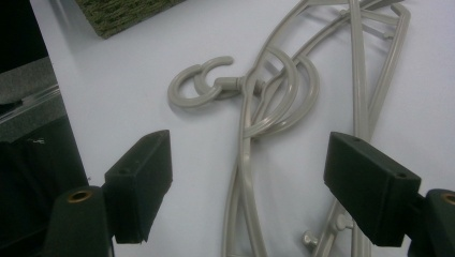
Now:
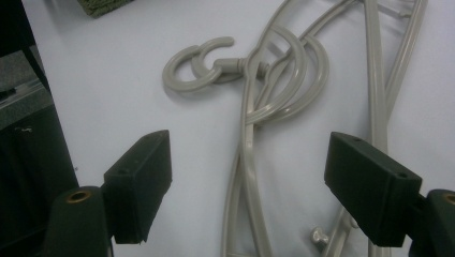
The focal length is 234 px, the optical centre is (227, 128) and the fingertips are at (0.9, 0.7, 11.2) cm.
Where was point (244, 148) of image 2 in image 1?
[241, 159]
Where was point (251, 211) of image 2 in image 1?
[248, 216]
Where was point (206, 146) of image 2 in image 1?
[207, 158]
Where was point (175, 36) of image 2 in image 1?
[179, 56]
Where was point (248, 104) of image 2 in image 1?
[246, 119]
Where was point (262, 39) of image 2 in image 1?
[258, 58]
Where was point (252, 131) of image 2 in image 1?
[249, 144]
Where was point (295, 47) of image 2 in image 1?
[288, 67]
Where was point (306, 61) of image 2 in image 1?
[298, 78]
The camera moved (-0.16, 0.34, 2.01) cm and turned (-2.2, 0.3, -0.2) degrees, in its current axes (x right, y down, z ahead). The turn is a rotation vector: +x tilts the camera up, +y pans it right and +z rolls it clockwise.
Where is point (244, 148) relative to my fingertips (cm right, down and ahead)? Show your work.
Match in image 1: (241, 159)
Lens distortion: small
With the camera's turn undone = (241, 159) rotated by (2.2, -0.3, 0.2) degrees = (240, 150)
Disparity in x = 240 - 244 = -4 px, too small to triangulate
Depth by eye ~ 17.9 cm
Right of the camera = (x - centre x) * depth / focal length = (244 - 227) * 17.9 / 234 = 1.3 cm
Down from the camera = (y - centre y) * depth / focal length = (148 - 128) * 17.9 / 234 = 1.5 cm
From the fingertips = (right, down, depth) - fingertips = (1.3, 1.5, 17.9) - (0.9, 0.7, 11.2) = (0.4, 0.8, 6.7) cm
Is that point where the fingertips would close? no
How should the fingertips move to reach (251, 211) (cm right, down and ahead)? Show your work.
Match in image 1: (248, 216)
Lens distortion: small
With the camera's turn undone = (248, 216) rotated by (2.2, -0.3, 0.2) degrees = (246, 206)
Disparity in x = 246 - 251 = -5 px, too small to triangulate
Depth by eye ~ 16.0 cm
Right of the camera = (x - centre x) * depth / focal length = (251 - 227) * 16.0 / 234 = 1.6 cm
Down from the camera = (y - centre y) * depth / focal length = (211 - 128) * 16.0 / 234 = 5.7 cm
From the fingertips = (right, down, depth) - fingertips = (1.6, 5.7, 16.0) - (0.9, 0.7, 11.2) = (0.7, 5.0, 4.8) cm
Is that point where the fingertips would close? no
